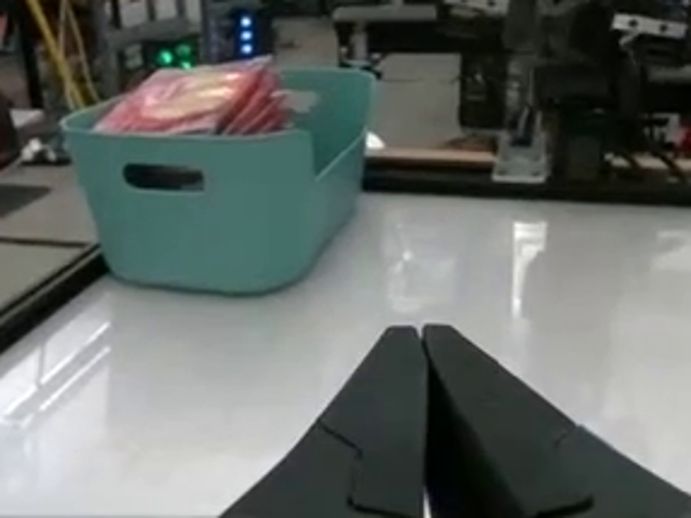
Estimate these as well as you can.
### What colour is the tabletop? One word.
White

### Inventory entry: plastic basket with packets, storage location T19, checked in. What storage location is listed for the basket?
Location T19

### Range to the point at <417, 516>, in mm?
61 mm

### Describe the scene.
A plastic container holding red packets sits on a glossy white surface. A dark gripper with its jaws together points in from the bottom of the view. Behind the table is a cluttered workspace with equipment and small green and blue lights.

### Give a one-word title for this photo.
Workspace

